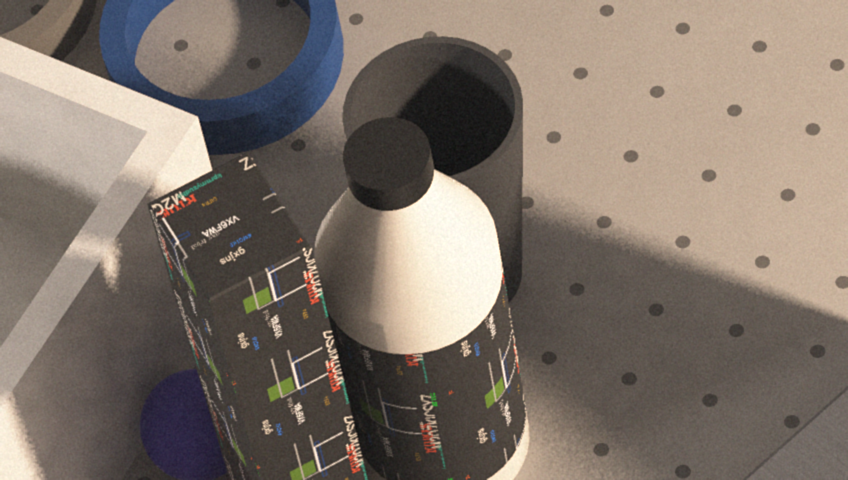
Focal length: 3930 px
Depth-wise, how much farther is the surface at (322, 60) than the bottle at pixel (420, 315) in m? 0.21 meters
depth from camera for the ball at pixel (181, 429)
(Unit: m) 1.47 meters
depth from camera for the surface at (363, 417)
(Unit: m) 1.44 meters
Give me the depth of the surface at (418, 115). (Unit: m) 1.49 meters
How far is it from the ball at pixel (181, 429) over to the bottle at pixel (420, 315) in m? 0.14 meters
